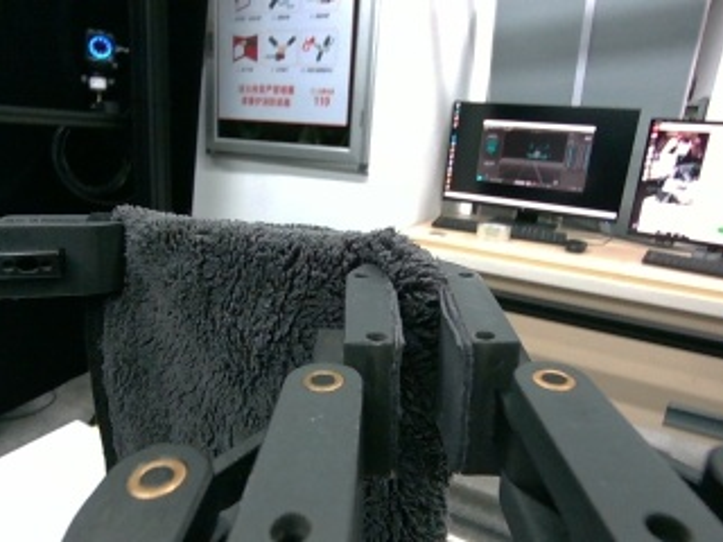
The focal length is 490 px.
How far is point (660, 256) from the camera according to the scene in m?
1.385

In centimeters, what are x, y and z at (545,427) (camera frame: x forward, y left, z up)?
(6.1, -2.3, -2.0)

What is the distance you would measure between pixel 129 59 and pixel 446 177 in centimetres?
111.1

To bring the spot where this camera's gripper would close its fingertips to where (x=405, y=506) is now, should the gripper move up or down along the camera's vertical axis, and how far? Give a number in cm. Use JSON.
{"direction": "down", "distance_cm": 3.8}

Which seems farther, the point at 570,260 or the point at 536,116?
the point at 536,116

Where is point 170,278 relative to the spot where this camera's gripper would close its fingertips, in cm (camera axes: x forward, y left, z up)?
(4.3, 7.0, 0.6)

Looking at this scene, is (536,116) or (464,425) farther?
(536,116)

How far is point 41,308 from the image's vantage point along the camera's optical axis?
1.643 m

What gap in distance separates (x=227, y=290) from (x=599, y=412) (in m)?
0.104

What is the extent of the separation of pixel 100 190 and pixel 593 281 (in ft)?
4.733

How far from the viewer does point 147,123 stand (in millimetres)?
1441

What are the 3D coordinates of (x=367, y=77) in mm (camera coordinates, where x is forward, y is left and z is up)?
(1403, -17, 554)

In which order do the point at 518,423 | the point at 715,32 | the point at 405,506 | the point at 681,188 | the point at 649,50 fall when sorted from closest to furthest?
the point at 518,423 → the point at 405,506 → the point at 681,188 → the point at 649,50 → the point at 715,32

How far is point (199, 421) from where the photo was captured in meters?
0.146

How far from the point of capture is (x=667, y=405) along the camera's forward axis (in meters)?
1.262

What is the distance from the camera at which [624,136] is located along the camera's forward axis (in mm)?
1524

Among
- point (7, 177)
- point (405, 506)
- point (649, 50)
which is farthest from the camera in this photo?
point (649, 50)

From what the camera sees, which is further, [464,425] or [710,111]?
[710,111]

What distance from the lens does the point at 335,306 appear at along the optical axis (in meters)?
0.117

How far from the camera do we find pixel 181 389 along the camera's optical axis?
152mm

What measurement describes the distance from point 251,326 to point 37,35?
1560mm

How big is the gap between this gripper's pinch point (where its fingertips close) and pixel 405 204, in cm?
148.4

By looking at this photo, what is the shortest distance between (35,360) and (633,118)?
6.898 feet

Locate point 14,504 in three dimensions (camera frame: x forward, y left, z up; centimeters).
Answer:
(52.6, 37.3, -25.2)

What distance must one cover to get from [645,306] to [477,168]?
784 mm

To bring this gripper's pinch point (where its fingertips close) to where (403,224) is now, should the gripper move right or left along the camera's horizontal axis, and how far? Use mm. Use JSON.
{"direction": "right", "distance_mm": 125}

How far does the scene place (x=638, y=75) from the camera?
165.1cm
